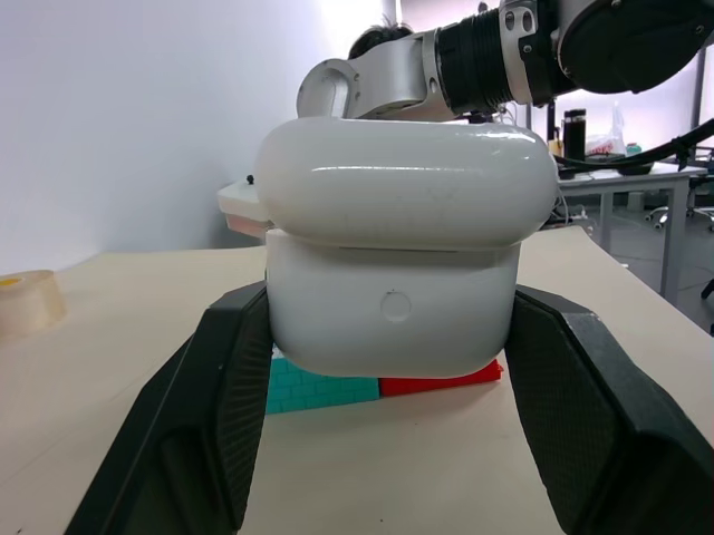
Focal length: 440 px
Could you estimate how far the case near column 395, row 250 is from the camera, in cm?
8 cm
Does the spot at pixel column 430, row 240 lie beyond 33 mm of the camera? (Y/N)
Y
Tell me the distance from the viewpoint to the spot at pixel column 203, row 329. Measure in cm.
7 cm
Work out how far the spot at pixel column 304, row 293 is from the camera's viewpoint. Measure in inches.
3 in
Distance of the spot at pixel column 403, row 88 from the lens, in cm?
28 cm
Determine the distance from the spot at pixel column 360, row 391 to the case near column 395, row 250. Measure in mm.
224 mm
